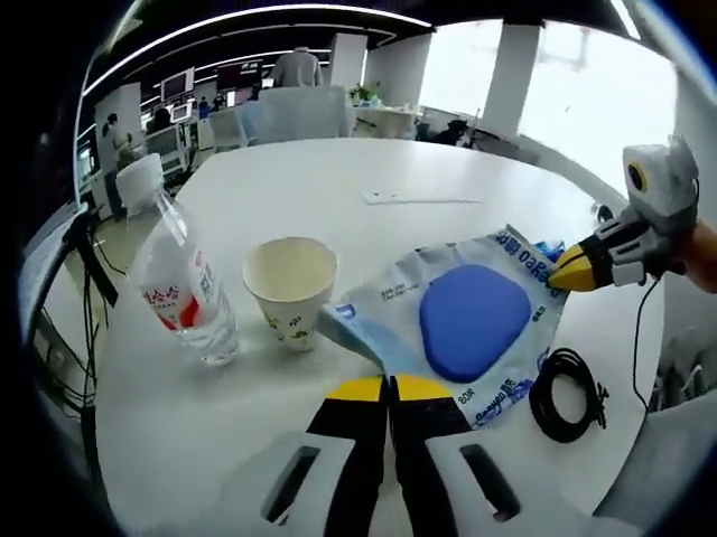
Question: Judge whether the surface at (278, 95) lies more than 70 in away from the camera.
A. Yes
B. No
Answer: B. No

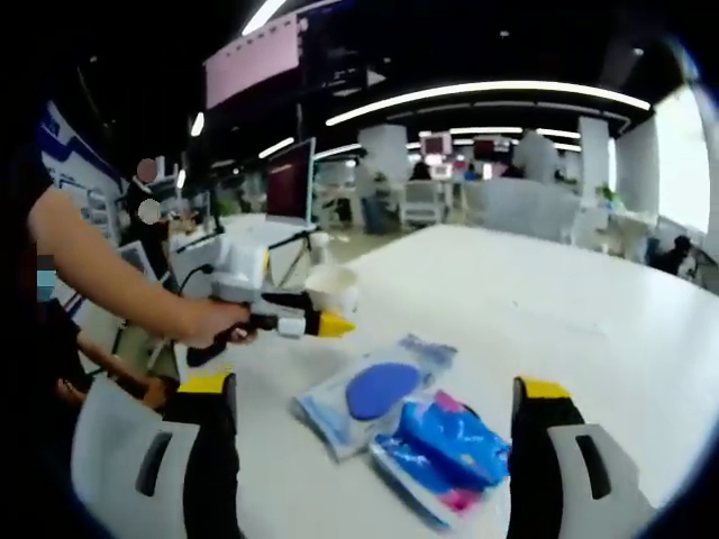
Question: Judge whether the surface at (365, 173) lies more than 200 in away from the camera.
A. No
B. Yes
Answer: A. No

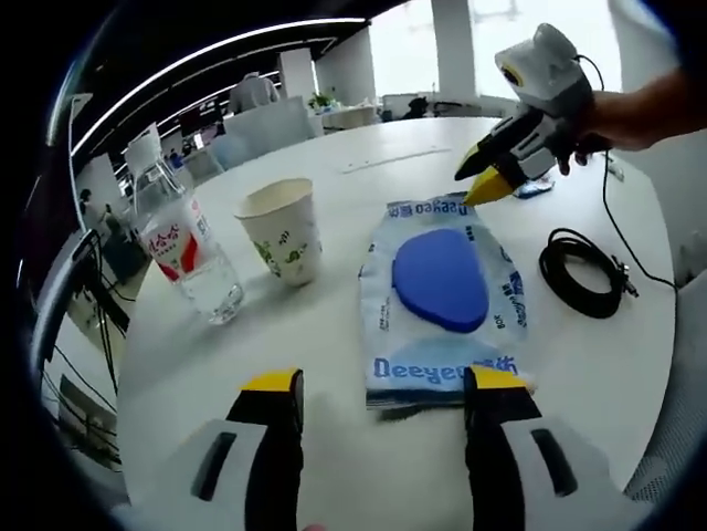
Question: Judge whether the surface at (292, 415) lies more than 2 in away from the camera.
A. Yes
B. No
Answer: A. Yes

